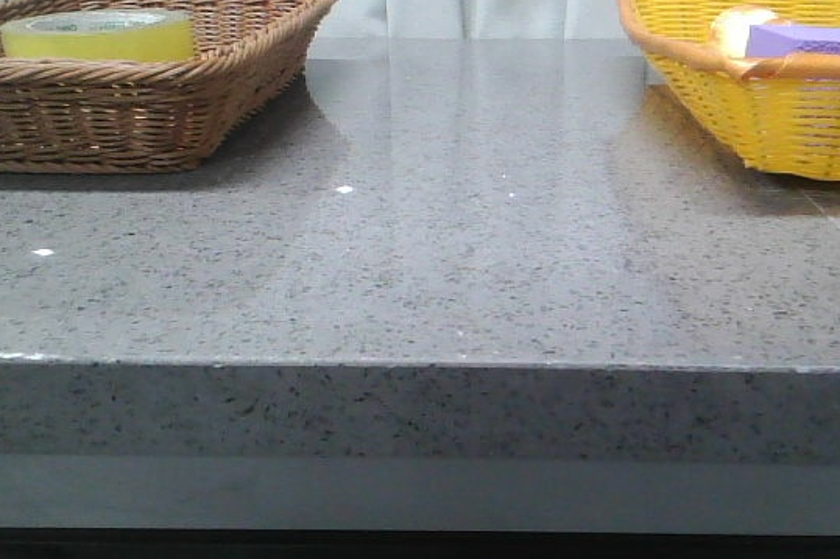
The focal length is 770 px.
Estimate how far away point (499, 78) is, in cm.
85.2
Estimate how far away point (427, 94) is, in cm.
85.4
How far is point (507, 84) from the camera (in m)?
0.855
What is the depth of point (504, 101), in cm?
85.8
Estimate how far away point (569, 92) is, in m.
0.868
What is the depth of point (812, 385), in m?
0.250
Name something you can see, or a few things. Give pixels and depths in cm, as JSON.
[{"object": "yellow packing tape roll", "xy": [91, 35], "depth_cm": 52.5}, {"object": "brown wicker basket", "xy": [39, 116], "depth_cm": 38.1}, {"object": "round bread roll", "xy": [730, 31], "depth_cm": 58.6}]
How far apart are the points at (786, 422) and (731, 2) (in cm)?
51.3
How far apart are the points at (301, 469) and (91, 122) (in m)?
0.215
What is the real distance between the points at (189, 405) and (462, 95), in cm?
65.6
